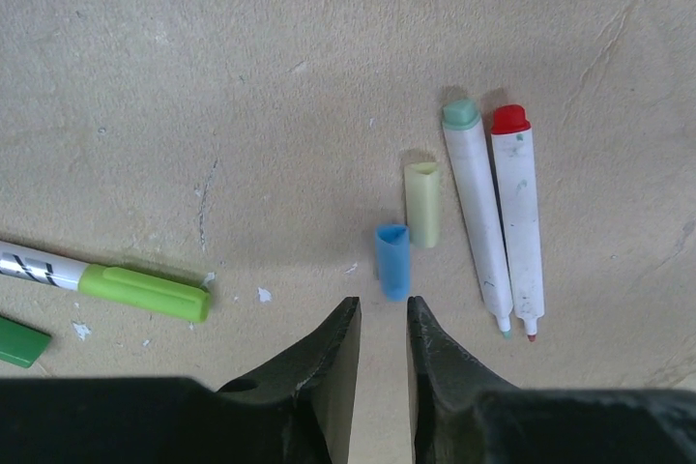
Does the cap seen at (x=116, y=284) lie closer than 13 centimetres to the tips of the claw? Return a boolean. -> true
